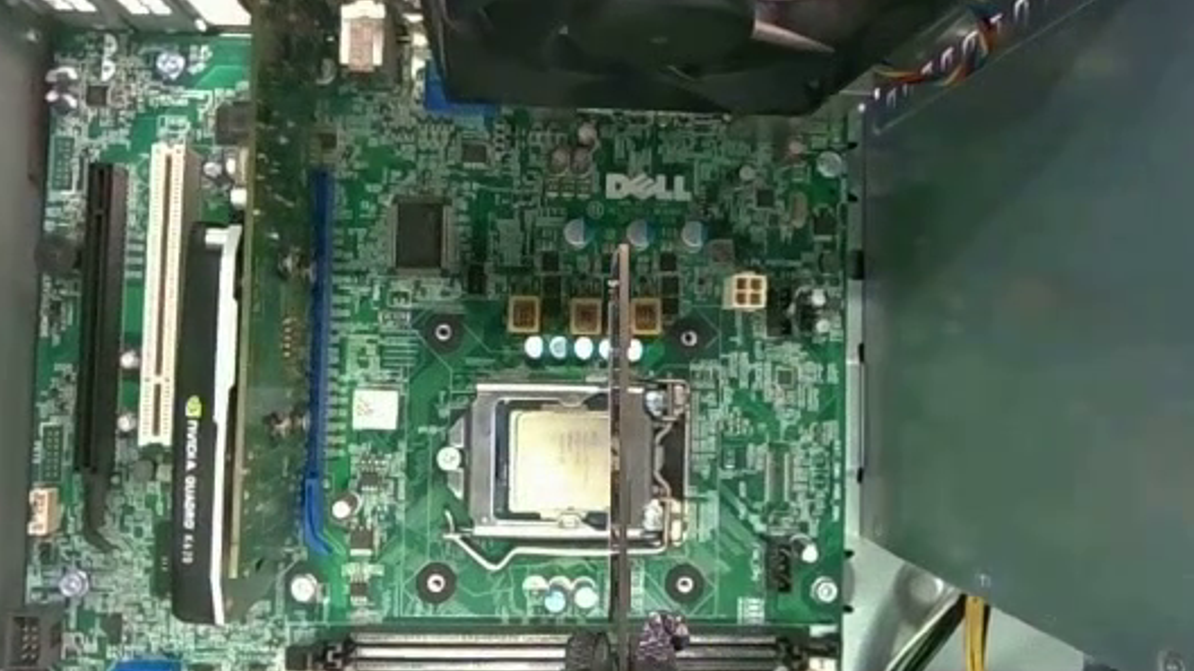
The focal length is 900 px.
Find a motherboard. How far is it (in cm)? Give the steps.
Pixel: (329, 459)
Edge pixels: (36, 387), (845, 459)
Span in the image = sqrt((845 - 36)**2 + (459 - 387)**2) = 812 px
Actual span ~ 24.5 cm
Distance from the camera = focal length * actual span / span in the image = 900 * 24.5 / 812 = 27.2 cm
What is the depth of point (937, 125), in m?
0.242
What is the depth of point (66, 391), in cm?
26.3
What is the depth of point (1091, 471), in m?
0.173
